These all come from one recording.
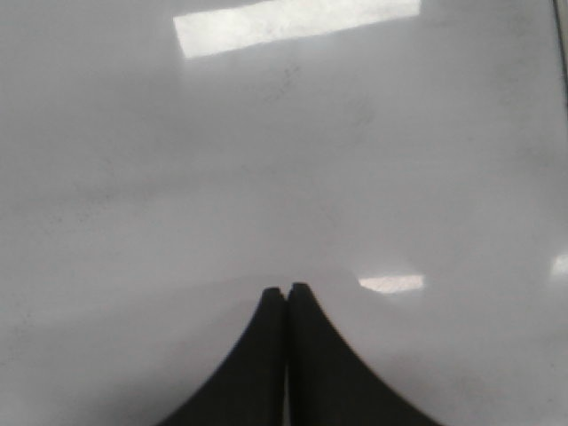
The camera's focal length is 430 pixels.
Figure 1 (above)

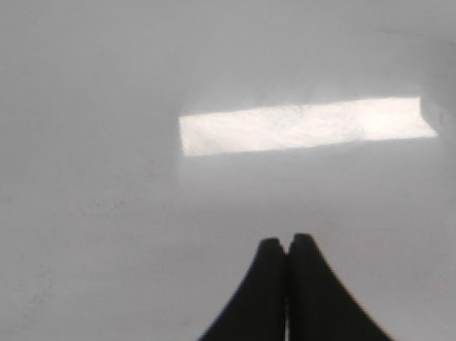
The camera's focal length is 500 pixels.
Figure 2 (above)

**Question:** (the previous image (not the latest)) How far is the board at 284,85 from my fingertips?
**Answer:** approximately 7.5 centimetres

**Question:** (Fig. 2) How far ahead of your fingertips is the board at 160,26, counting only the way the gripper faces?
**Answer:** approximately 13.5 centimetres

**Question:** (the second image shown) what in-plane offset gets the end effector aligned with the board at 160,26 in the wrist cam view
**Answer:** left 5.6 centimetres, up 3.8 centimetres

